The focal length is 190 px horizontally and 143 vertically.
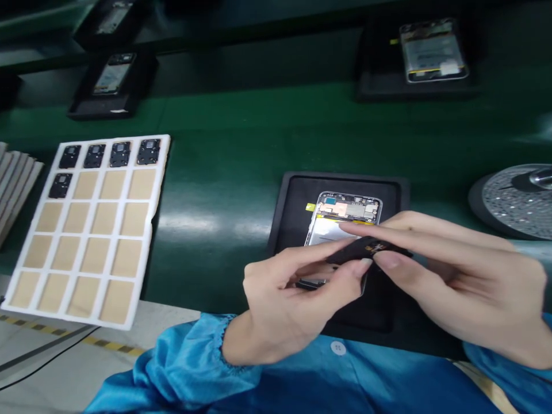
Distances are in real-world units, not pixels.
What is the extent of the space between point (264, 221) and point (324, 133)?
0.688 ft

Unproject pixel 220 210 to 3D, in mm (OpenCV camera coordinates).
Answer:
(-87, 8, 279)

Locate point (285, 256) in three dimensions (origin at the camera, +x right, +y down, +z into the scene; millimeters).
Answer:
(6, 50, 146)

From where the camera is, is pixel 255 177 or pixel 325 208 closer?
pixel 325 208

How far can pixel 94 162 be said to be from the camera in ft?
0.992

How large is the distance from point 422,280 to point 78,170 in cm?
52.0

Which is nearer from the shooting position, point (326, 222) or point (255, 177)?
point (326, 222)

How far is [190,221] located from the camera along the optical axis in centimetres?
27.5

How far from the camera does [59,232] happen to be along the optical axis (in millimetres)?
262

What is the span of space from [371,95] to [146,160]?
398 millimetres

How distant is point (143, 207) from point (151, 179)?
66 mm

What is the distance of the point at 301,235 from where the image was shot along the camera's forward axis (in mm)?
254

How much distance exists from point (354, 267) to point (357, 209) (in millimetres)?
137

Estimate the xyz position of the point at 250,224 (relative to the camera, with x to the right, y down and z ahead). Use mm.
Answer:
(-39, 35, 272)

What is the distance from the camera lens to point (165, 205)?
0.941 feet

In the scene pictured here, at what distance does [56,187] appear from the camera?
0.939 ft

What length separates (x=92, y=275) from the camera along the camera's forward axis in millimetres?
242

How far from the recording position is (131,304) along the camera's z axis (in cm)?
22.8

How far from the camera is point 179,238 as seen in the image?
0.268 m

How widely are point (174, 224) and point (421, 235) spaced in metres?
0.290
